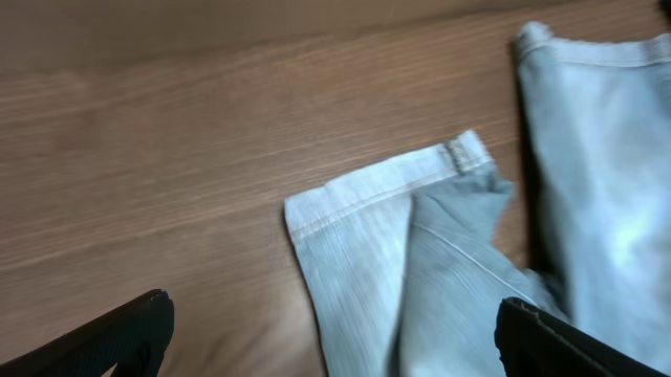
(1) 10 cm — is the spot at pixel (614, 251) closer than that to the camera?
A) No
B) Yes
Solution: A
(2) camera to the spot at pixel (480, 74) longer than camera to the spot at pixel (23, 80)?
A) Yes
B) No
Solution: A
(3) how far away is the spot at pixel (451, 139) from the camera in this shot
A) 33.0 cm
B) 52.8 cm
Solution: A
(4) What's the depth of the spot at pixel (297, 93) in this frame?
A) 50.0 cm
B) 32.2 cm
C) 20.7 cm
Solution: B
(5) Can you tell how far the spot at pixel (307, 220) is from the camera?
A) 15.3 cm
B) 8.8 cm
C) 26.6 cm
D) 5.1 cm
Solution: C
(6) What's the camera depth reading for the spot at pixel (60, 179)?
A) 26.6 cm
B) 14.3 cm
C) 4.1 cm
D) 7.7 cm
Solution: A
